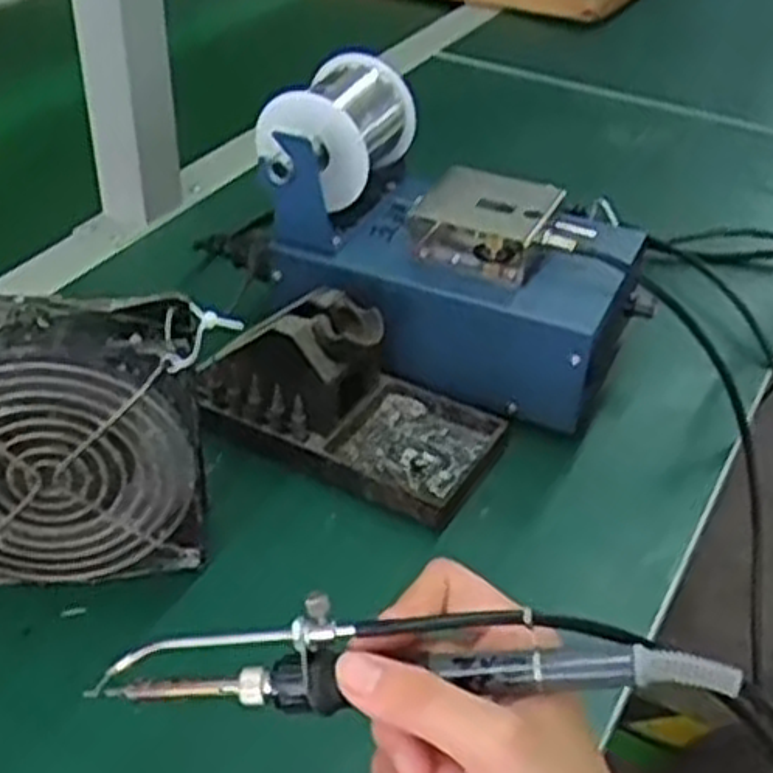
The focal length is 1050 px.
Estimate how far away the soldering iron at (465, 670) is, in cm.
34.2
